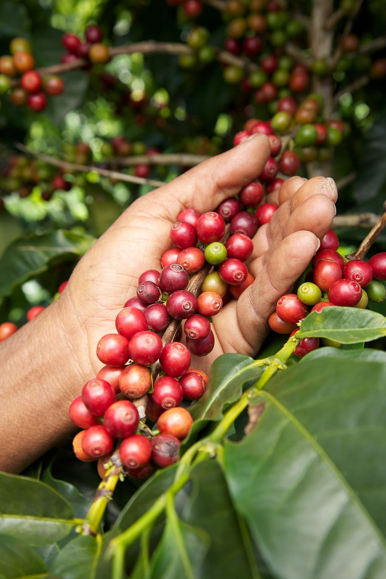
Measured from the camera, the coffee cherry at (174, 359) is 9.2 in away.
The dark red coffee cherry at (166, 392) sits 8.9 in from the camera.
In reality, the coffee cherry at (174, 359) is 0.5 in wide.
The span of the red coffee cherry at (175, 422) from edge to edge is 0.5 in.
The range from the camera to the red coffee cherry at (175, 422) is 8.6 in.
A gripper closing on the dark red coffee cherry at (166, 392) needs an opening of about 0.5 in.
